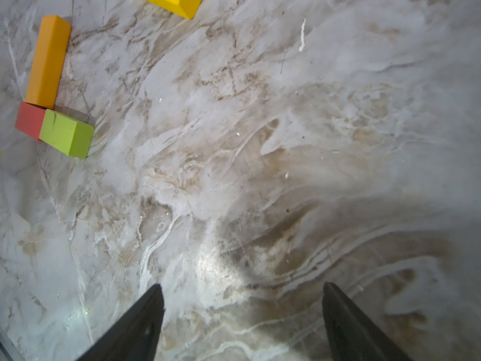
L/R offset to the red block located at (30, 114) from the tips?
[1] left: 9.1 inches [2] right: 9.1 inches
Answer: 1
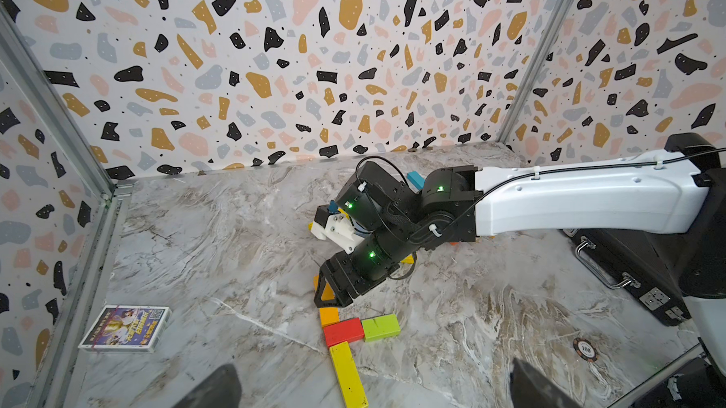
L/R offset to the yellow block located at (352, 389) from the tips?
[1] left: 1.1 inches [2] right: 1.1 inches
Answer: 1
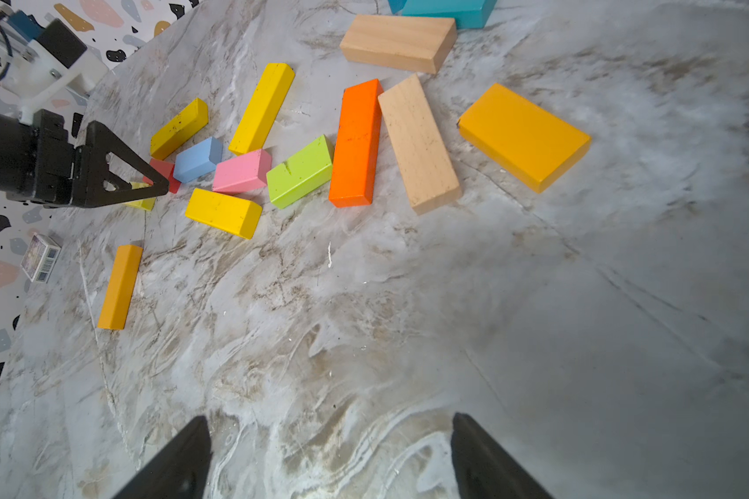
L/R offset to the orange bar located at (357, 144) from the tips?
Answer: right: 0.6 inches
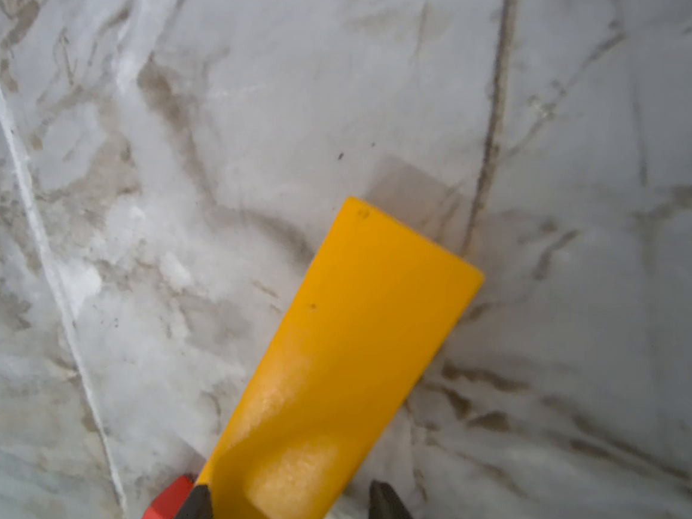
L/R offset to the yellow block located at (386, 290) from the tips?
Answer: right: 0.7 inches
